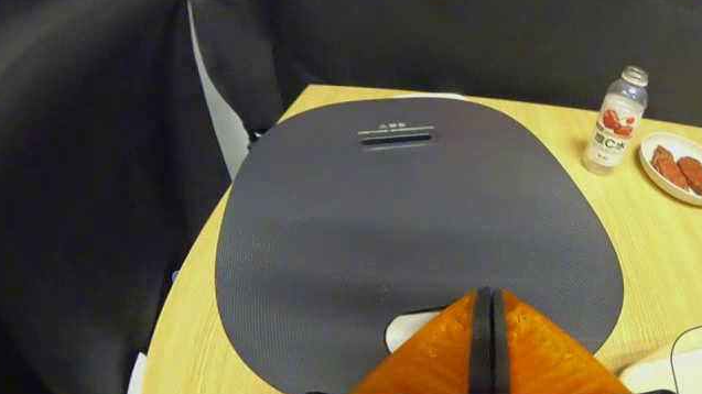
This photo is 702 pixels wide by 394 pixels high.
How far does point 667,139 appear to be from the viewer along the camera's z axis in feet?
1.476

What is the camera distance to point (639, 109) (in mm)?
336

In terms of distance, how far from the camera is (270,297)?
0.530 feet

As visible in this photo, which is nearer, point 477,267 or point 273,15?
point 477,267

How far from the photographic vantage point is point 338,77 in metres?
0.769

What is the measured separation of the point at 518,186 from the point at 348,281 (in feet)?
0.361

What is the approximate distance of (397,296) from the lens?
15.3 centimetres

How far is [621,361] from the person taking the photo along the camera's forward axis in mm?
225

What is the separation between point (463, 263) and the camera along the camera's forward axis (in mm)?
158

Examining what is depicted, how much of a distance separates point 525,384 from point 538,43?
2.210ft

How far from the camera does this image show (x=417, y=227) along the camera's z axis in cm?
17.6

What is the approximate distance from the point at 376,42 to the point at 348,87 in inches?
5.00

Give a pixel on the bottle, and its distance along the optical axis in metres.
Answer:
(616, 120), 0.357 metres

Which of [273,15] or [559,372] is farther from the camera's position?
[273,15]

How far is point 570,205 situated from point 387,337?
0.126m

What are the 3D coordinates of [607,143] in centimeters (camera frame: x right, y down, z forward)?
(35.0, -8.0, 38.6)

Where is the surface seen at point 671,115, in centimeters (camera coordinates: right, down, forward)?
(70.7, -20.2, 52.8)

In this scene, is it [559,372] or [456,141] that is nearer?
[559,372]

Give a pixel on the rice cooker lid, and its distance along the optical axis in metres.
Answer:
[393,221], 0.181 metres
